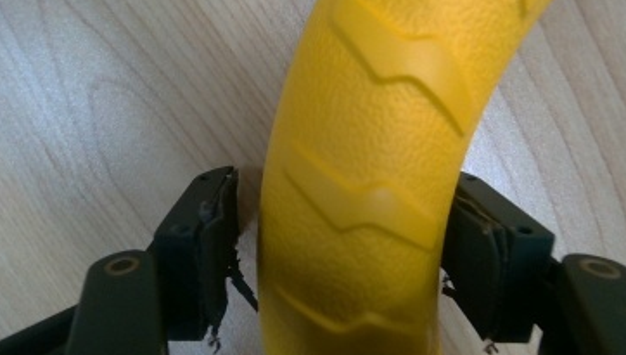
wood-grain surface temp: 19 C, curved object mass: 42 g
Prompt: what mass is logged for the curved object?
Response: 42 g

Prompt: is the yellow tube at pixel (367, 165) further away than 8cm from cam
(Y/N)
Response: N

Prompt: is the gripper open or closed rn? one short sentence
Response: It's open, with its jaws apart on either side of an object.

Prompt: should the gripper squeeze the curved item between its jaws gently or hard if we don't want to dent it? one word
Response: Gently

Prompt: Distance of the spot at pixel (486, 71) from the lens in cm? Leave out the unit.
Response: 6.1

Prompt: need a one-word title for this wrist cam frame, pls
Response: Grasping

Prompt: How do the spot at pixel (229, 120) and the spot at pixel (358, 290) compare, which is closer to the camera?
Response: spot at pixel (358, 290)

